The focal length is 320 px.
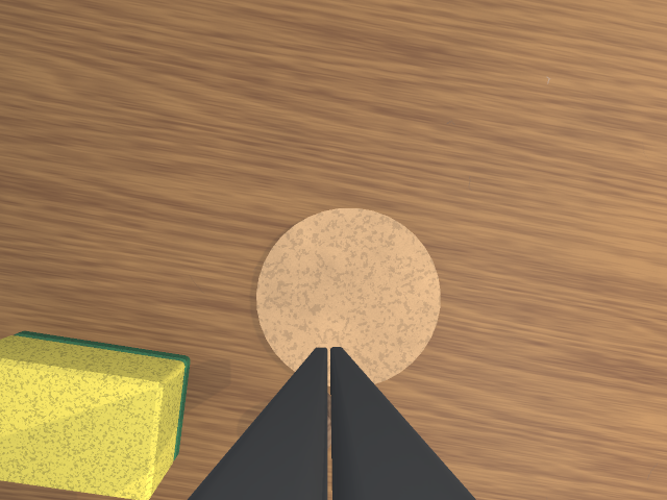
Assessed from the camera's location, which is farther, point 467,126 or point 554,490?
point 554,490

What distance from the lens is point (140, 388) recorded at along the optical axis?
15.2 cm

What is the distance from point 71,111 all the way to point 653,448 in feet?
1.263

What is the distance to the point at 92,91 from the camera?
170 mm

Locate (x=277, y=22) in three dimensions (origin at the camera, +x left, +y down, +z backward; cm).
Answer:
(2.9, -11.9, -16.7)

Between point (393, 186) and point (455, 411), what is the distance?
137mm

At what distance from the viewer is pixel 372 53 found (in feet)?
0.553

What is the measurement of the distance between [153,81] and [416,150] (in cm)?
14.5

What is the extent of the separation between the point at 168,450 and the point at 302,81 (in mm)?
211

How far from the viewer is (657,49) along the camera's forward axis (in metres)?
0.169

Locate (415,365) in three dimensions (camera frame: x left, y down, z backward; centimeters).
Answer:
(-4.8, 6.7, -18.6)

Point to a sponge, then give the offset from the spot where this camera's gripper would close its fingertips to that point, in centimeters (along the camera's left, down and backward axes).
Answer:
(89,415), offset (11.5, 3.3, -2.1)

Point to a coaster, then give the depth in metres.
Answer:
(349, 292), 0.177 metres

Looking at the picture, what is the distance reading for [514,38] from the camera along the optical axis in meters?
0.168

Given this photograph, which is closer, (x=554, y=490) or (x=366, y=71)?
(x=366, y=71)

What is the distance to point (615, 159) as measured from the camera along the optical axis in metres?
0.175

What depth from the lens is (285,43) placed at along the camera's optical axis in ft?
0.550

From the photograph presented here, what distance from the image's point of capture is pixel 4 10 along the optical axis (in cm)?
16.5
